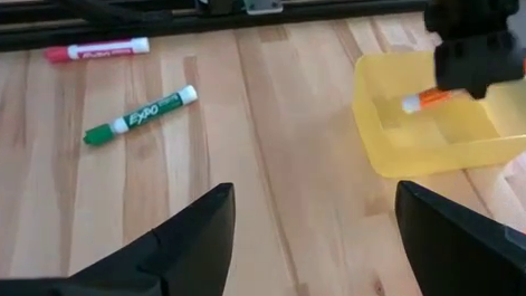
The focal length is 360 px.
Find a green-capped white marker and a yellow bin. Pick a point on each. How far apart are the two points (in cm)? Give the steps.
Green-capped white marker: pixel (103, 132), depth ≈ 37.4 cm
Yellow bin: pixel (465, 118), depth ≈ 43.8 cm
Gap in the image plane ≈ 40.6 cm
Depth gap = 43.8 − 37.4 = 6.4 cm
Distance = √(gap in the image plane² + depth gap²) = √(40.6² + 6.4²) = 41.1 cm
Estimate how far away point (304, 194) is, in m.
0.365
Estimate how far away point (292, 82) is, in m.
0.454
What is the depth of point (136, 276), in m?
0.058
